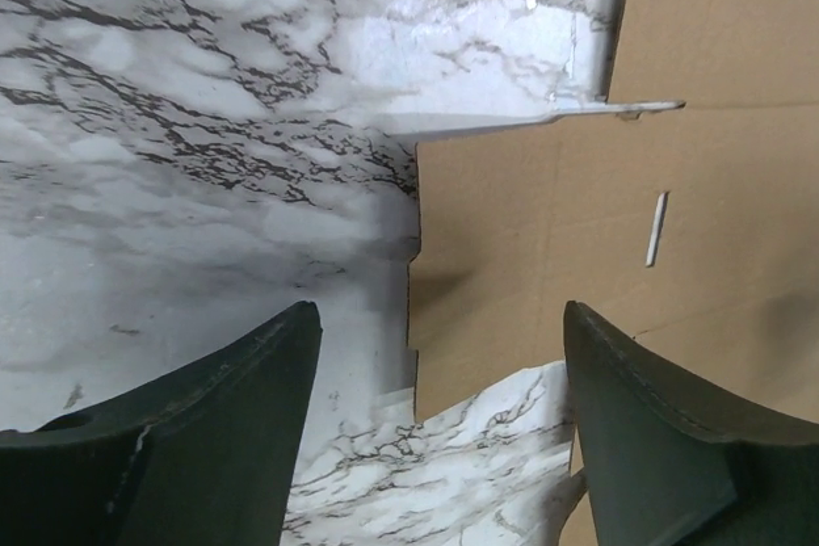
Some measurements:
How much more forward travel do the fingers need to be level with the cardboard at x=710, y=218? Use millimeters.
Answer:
about 71 millimeters
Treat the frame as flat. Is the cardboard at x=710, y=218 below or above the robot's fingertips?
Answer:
above
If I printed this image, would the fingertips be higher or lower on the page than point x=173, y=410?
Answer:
higher
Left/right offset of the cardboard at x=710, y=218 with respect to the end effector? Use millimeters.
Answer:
right by 105 millimeters
